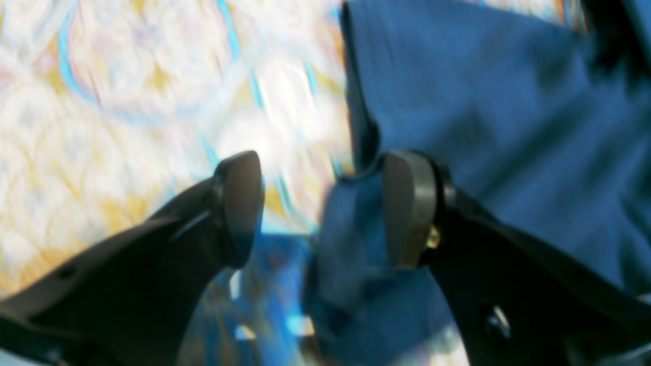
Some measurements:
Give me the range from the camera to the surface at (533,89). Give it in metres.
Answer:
Approximately 0.183 metres.
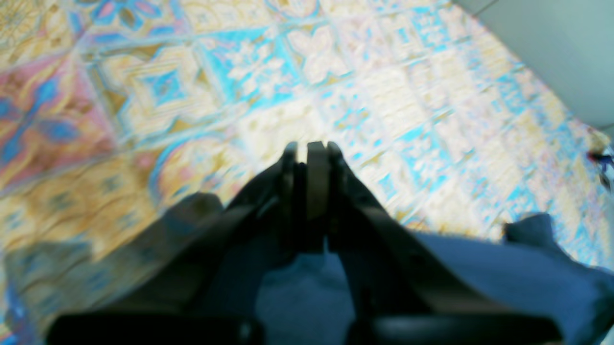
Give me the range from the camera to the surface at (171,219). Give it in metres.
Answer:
Approximately 0.195 metres.
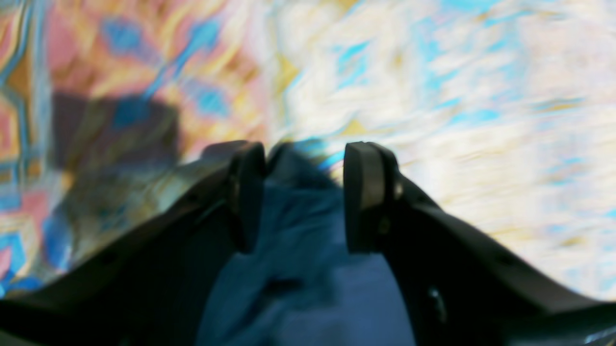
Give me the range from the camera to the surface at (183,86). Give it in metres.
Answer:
Approximately 0.119 metres.
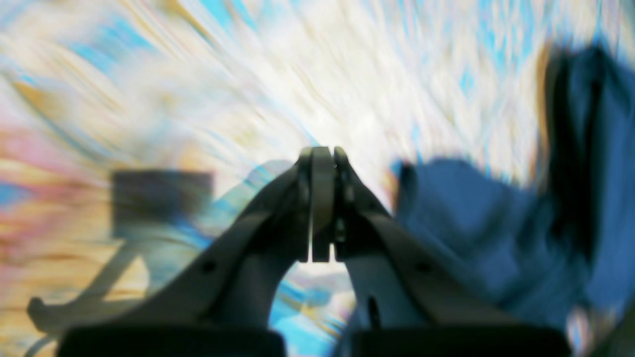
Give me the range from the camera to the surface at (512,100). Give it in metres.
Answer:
Approximately 0.257 metres.
